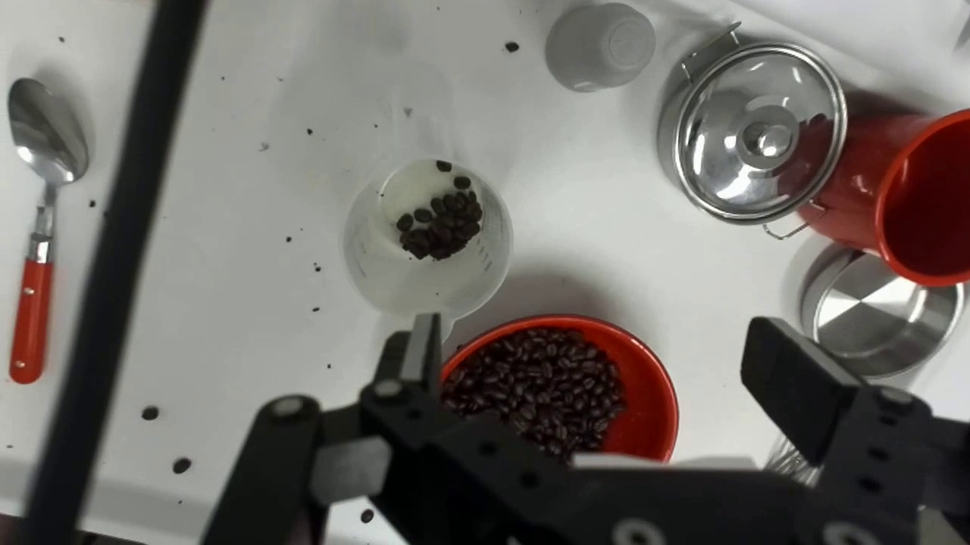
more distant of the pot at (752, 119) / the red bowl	The red bowl
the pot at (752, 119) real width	3.9 in
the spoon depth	11.5 in
